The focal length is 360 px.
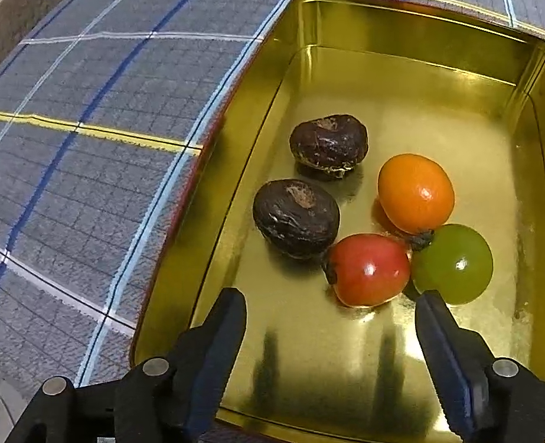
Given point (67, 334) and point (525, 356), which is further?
point (67, 334)

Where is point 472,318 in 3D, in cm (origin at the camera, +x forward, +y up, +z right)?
(14.7, -4.7, 9.2)

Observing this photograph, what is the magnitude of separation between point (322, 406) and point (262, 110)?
0.16 m

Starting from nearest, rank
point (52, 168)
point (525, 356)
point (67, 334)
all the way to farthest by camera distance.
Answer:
point (525, 356), point (67, 334), point (52, 168)

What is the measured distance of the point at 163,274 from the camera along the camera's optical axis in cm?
13.0

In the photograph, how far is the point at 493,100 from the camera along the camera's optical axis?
0.656 ft

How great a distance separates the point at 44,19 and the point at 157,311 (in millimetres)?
454

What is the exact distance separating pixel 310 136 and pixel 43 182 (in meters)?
0.19

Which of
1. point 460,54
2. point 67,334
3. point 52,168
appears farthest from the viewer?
point 52,168

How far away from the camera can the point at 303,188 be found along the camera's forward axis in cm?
16.1

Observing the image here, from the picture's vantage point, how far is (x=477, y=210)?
0.557 ft

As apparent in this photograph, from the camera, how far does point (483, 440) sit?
57 millimetres

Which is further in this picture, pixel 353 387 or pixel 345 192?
pixel 345 192

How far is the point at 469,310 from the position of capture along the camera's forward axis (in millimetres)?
149

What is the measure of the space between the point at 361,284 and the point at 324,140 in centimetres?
7.0

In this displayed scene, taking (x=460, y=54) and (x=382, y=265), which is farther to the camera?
(x=460, y=54)

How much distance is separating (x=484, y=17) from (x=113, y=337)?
37.1 centimetres

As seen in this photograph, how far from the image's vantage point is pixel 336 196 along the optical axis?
0.608 feet

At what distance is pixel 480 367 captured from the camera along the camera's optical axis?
2.77 inches

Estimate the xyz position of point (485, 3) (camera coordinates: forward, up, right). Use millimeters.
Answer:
(258, 212, 199)

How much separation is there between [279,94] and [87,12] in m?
0.30

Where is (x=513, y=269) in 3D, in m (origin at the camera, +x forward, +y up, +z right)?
(0.153, -0.026, 0.120)

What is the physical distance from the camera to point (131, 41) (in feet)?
0.93
